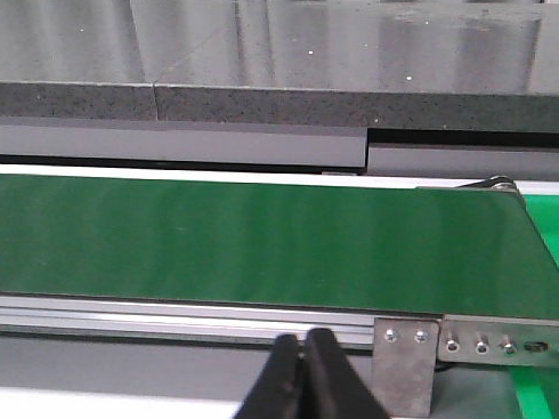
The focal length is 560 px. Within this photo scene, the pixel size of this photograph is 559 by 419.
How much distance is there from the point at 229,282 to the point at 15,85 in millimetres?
409

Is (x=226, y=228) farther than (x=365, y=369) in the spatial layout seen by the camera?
Yes

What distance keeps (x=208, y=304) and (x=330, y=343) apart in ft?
0.66

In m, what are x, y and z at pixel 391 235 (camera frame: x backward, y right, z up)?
(-0.351, 0.071, -0.017)

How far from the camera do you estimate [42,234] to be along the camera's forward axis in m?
0.37

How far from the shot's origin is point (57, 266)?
0.34 meters

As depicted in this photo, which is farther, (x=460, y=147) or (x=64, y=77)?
(x=64, y=77)

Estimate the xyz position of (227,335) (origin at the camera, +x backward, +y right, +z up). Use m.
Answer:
(-0.307, -0.028, -0.069)

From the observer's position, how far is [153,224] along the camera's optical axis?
376 mm

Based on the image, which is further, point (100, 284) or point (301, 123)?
point (301, 123)

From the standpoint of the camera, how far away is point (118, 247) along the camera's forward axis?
1.159 ft

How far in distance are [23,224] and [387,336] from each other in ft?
0.82

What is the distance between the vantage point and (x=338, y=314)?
29.0cm

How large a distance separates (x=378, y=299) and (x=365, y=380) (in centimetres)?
5.3

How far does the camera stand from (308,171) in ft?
2.00

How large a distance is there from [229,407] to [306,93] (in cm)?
32.8

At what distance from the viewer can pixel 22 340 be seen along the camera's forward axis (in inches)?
15.29

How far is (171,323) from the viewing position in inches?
12.16

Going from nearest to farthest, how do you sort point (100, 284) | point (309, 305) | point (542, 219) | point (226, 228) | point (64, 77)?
1. point (309, 305)
2. point (100, 284)
3. point (226, 228)
4. point (542, 219)
5. point (64, 77)

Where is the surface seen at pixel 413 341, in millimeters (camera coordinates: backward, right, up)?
(-287, 70, -69)

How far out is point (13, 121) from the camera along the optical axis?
639mm

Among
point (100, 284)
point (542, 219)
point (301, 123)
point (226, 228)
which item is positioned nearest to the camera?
point (100, 284)

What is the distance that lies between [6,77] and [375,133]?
39.7cm
